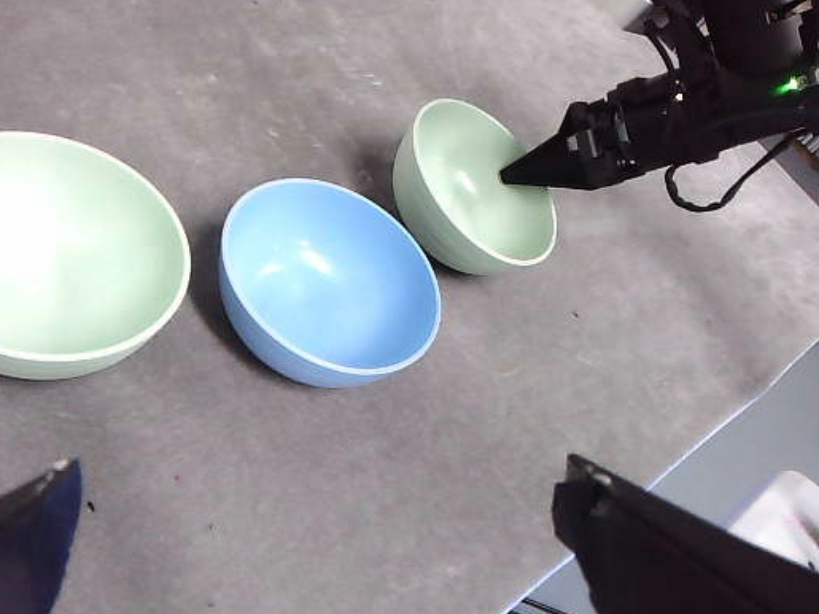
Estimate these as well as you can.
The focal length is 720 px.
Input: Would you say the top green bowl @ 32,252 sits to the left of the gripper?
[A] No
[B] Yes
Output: B
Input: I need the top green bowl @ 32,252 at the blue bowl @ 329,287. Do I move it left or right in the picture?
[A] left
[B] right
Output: B
